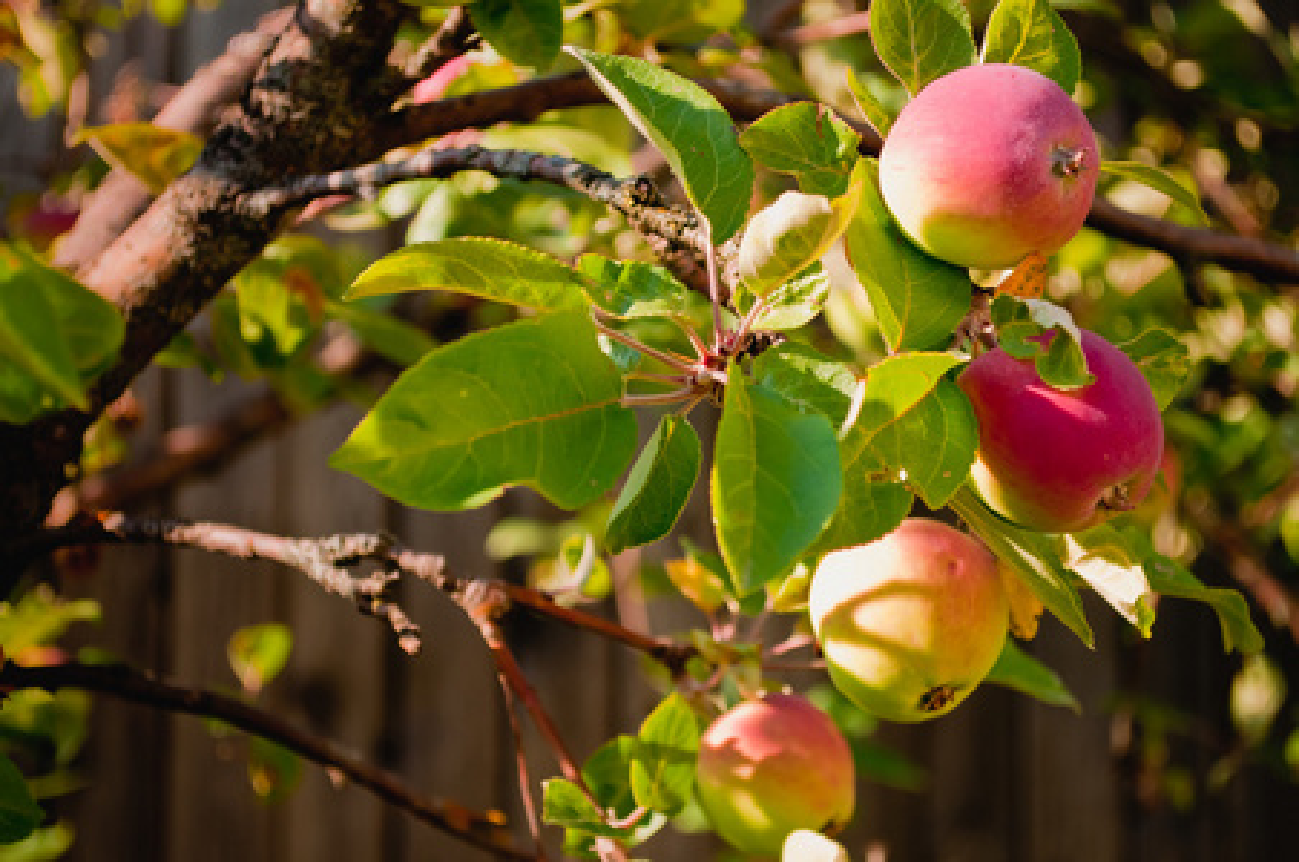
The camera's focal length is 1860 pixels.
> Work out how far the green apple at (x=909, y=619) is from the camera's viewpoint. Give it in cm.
56.4 cm from the camera.
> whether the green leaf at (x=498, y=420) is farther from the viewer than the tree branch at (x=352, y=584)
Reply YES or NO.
NO
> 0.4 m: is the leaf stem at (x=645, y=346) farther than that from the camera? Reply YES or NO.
YES
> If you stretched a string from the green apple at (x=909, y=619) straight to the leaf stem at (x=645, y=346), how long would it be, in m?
Around 0.130 m, point to point.
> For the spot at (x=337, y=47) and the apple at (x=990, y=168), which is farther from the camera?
The more distant is the spot at (x=337, y=47).
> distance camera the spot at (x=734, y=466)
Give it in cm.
Around 44.1 cm.
